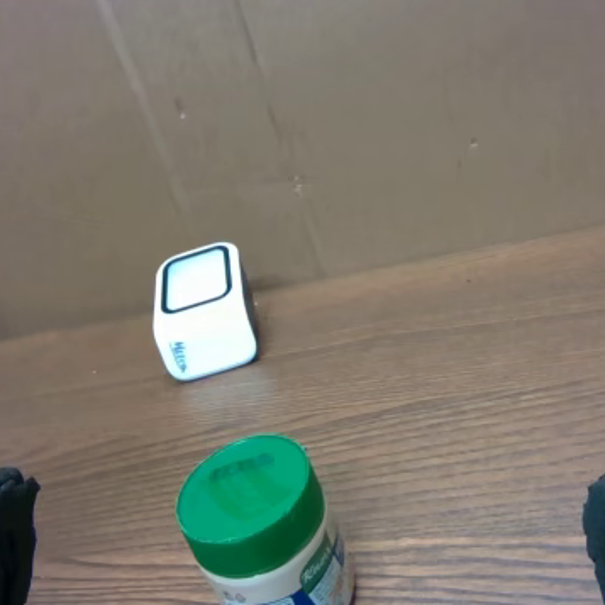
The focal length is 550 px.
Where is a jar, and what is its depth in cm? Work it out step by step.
Position in the image: (255, 519)
Opposite edges: (199, 563), (328, 507)
Size in the image = √((328 - 199)² + (563 - 507)²) = 141 px
Actual size ≈ 6.1 cm
Distance from the camera = focal length × actual size / size in the image = 550 × 6.1 / 141 = 23.8 cm
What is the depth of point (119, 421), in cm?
50.2
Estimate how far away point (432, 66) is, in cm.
53.5
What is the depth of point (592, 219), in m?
0.580
